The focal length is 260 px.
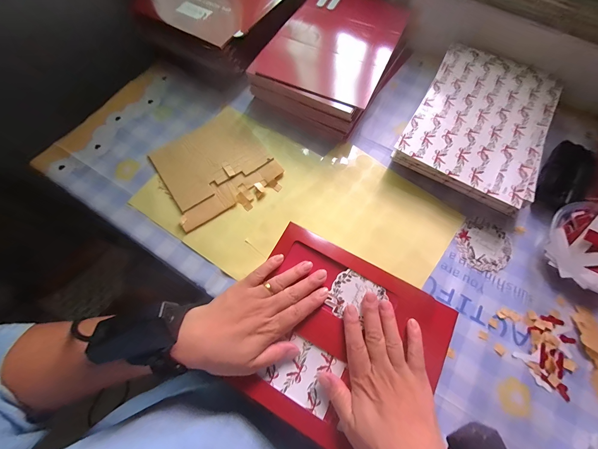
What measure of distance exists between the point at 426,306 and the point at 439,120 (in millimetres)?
266

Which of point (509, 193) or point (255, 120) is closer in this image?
point (509, 193)

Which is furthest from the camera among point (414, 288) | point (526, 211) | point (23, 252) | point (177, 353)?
point (23, 252)

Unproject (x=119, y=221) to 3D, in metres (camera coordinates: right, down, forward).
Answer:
(-0.243, -0.004, 0.350)

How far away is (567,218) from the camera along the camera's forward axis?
1.078 feet

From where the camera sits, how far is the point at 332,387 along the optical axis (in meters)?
0.27

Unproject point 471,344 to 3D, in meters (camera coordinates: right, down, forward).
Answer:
(0.202, 0.140, 0.302)

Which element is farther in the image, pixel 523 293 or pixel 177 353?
pixel 523 293

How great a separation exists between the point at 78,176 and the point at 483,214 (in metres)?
0.59

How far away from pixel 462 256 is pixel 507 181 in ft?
0.38

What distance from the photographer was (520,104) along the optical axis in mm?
394

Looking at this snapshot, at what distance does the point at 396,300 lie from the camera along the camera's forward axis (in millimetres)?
315

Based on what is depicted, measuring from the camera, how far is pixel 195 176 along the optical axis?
379 mm

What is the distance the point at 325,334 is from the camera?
0.30 metres

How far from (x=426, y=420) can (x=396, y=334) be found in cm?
7.6

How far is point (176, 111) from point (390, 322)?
0.46m

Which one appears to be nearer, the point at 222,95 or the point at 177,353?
the point at 177,353

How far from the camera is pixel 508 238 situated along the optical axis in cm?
35.0

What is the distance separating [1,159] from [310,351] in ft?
2.40

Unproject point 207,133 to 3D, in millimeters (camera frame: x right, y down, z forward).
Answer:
(-146, -146, 414)

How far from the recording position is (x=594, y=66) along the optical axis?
394 millimetres

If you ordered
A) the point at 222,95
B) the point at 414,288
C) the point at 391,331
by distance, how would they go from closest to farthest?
the point at 391,331 < the point at 414,288 < the point at 222,95

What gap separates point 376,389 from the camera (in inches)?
10.10
